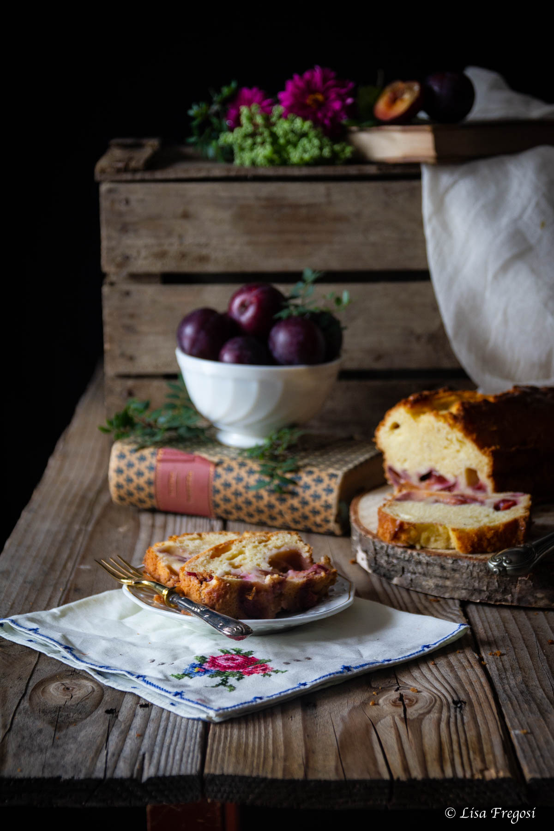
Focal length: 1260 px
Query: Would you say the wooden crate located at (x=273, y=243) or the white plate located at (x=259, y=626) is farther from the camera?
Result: I'd go with the wooden crate.
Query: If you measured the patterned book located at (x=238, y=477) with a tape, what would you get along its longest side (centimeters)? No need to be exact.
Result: I'd say 25 centimeters.
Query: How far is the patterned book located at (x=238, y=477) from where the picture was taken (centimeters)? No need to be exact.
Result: Estimated at 114 centimeters.
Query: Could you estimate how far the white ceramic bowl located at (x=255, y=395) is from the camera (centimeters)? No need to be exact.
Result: 115 centimeters or so.
